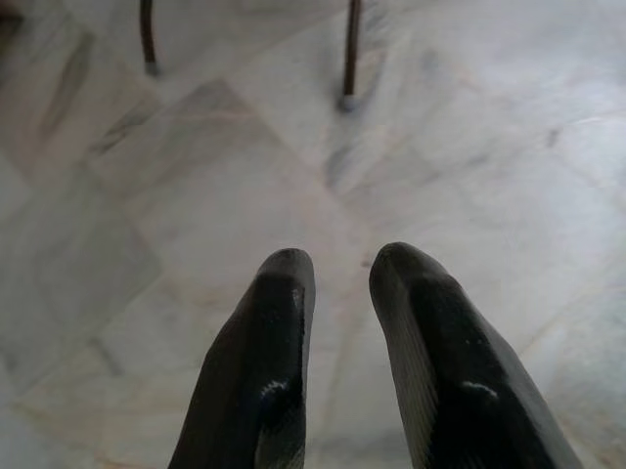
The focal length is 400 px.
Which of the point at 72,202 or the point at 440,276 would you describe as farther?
the point at 72,202

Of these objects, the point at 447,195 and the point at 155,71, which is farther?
the point at 155,71

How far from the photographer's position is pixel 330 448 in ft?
2.180

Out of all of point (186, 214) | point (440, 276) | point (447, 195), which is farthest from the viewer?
point (186, 214)

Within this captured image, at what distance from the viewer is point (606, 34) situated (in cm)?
76.6

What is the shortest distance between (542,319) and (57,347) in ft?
3.115

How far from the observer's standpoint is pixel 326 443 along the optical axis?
2.189 feet

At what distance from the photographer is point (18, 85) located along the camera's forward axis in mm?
925

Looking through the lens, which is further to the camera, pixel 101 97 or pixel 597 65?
pixel 101 97

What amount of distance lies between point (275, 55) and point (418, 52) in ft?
0.975

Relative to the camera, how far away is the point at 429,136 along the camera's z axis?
2.415ft

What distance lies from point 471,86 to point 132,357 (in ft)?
2.870

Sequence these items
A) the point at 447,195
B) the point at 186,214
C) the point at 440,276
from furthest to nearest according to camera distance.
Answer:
the point at 186,214, the point at 447,195, the point at 440,276

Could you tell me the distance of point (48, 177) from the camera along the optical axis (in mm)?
881

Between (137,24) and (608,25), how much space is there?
0.994 metres

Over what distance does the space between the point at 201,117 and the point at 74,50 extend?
366mm

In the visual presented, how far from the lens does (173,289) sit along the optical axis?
816 mm

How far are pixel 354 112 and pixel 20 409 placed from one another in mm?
935

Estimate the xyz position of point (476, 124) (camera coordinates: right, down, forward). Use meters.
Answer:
(0.305, -0.207, 0.738)

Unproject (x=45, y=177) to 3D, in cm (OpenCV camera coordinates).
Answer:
(-60.4, -12.9, 88.2)

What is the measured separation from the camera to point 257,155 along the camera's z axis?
2.685 feet

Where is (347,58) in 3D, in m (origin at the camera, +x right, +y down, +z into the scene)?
(0.061, -0.324, 0.721)

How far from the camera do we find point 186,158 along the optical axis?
0.842 metres
